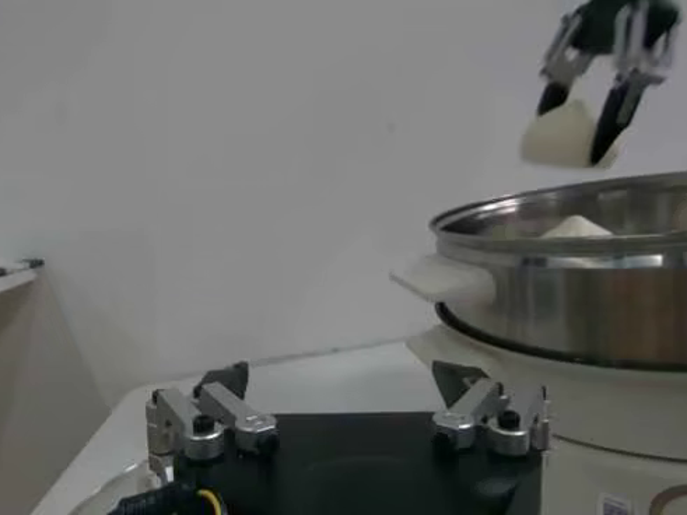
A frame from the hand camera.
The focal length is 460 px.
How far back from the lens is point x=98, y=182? The camera is 639 mm from point x=98, y=182.
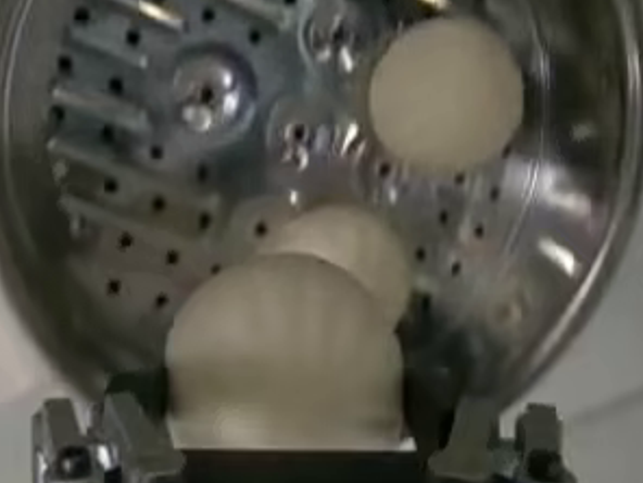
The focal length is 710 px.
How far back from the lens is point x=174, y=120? The camera is 338 mm from point x=174, y=120.
